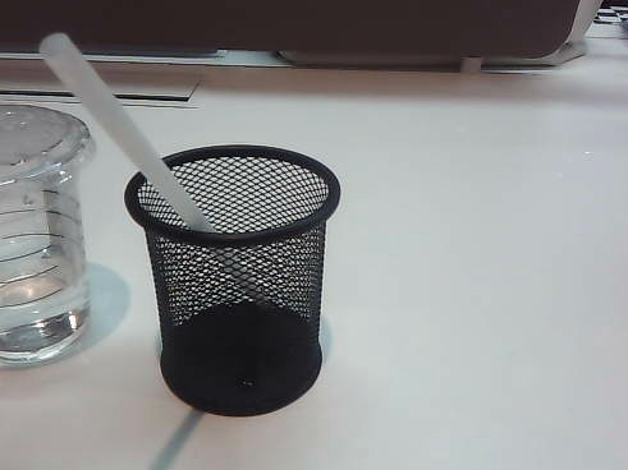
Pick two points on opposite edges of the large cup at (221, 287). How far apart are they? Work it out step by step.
Actual size ≈ 12.6 cm
Endpoints: (208, 411), (237, 146)
Size in pixels = sqrt((237 - 208)^2 + (411 - 146)^2) = 267 px
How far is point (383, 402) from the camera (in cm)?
27.9
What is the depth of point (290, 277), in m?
0.239
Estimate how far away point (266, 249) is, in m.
0.223
